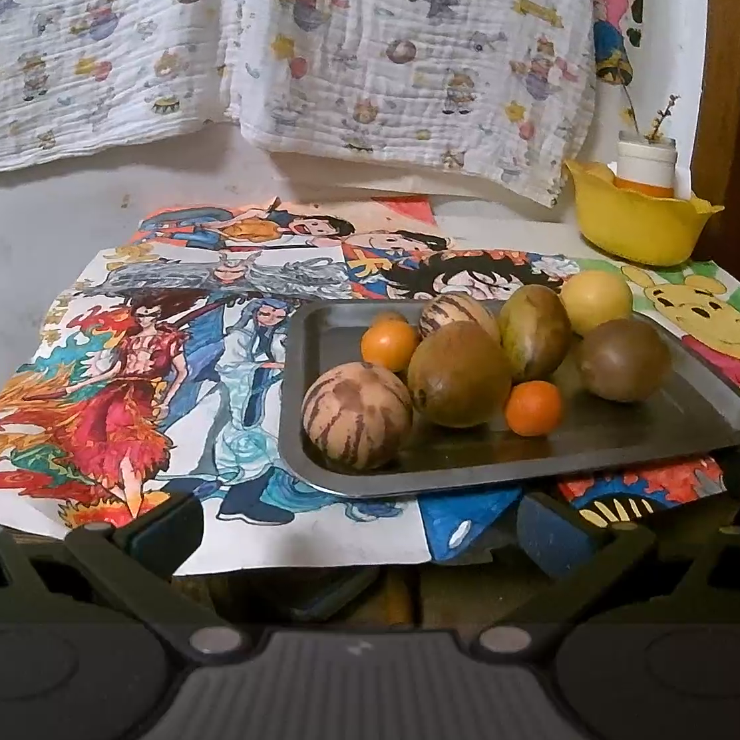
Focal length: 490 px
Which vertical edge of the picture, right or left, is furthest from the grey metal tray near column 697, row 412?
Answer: Left.
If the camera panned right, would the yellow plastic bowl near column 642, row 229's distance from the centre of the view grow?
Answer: No.
